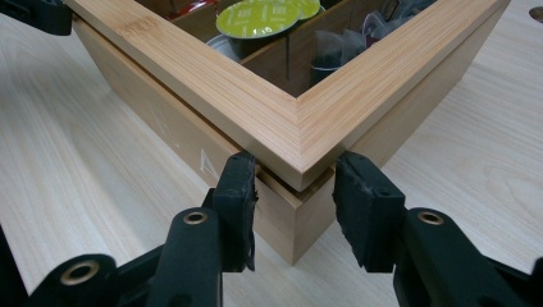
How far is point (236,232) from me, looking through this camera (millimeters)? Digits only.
72
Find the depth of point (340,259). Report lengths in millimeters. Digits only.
159
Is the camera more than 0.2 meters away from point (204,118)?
no
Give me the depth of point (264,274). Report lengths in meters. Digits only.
0.156
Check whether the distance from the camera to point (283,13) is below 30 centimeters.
yes
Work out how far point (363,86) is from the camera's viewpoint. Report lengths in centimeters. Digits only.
9.9
